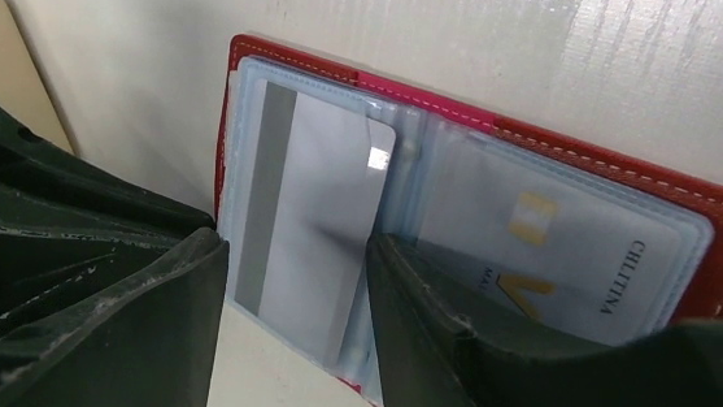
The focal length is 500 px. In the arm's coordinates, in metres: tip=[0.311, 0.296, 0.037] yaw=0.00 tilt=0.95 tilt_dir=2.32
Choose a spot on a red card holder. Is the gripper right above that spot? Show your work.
Red card holder: pixel (684, 190)
Spot straight below the gripper: (331, 237)
Offset right in the picture ≈ 0.085 m
Offset up in the picture ≈ 0.029 m
Picture right, in the arm's axes = (cos(yaw), sin(yaw)) = (cos(0.00), sin(0.00)) = (1.000, 0.000)
Picture up, in the arm's axes = (-sin(yaw), cos(yaw)) = (0.000, 1.000)
Move = offset right * picture right + offset up * picture up = 0.085 * (1.000, 0.000) + 0.029 * (0.000, 1.000) = (0.085, 0.029) m
Target = tip + move = (0.311, 0.296) + (0.085, 0.029) = (0.396, 0.325) m
Length of the move = sqrt(0.085^2 + 0.029^2) = 0.090 m
Lined up (within 0.02 m)? 0.090 >= 0.02, so no
